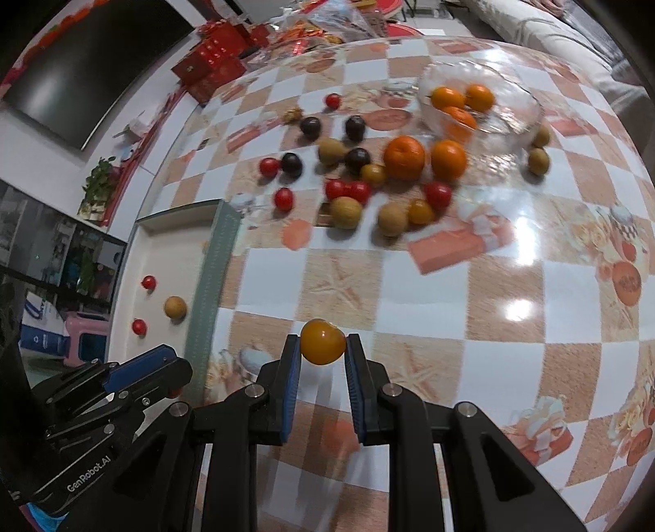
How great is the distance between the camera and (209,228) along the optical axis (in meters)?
0.273

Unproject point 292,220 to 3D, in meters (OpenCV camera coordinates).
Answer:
(-0.028, -0.056, 0.233)

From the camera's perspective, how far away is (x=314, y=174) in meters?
0.239

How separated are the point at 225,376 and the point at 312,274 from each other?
127mm

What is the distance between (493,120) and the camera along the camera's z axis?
17.7 centimetres

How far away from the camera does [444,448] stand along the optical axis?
0.205 ft

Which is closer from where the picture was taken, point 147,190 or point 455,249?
point 455,249

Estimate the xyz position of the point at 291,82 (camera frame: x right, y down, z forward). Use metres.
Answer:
(-0.049, -0.321, 0.317)

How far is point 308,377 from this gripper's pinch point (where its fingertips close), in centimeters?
6.8

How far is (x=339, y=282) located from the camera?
0.197 meters

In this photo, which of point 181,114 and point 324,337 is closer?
point 324,337

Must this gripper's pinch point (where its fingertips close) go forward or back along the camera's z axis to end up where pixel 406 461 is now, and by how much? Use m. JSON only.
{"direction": "back", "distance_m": 0.081}

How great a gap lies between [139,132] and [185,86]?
60.0 centimetres

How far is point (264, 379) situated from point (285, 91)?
40.4 cm

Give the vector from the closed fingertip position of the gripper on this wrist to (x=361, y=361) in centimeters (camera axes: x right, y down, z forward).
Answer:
(1.5, -0.4, -3.2)

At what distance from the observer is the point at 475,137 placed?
0.145 meters

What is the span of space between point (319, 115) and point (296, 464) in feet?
1.219

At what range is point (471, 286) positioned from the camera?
0.157m

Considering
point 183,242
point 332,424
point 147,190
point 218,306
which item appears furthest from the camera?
point 147,190

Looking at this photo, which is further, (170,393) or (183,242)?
(183,242)

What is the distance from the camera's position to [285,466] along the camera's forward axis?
16.8 cm

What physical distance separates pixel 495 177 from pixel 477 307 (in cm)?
11.7

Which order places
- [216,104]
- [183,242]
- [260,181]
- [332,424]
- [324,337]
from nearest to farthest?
[324,337], [332,424], [260,181], [183,242], [216,104]

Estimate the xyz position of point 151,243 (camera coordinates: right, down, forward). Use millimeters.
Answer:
(-266, -57, 327)

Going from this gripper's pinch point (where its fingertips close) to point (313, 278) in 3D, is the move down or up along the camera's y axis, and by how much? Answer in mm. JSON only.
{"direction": "up", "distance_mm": 37}

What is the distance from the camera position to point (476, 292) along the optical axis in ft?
0.505

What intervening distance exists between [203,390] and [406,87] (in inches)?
16.32
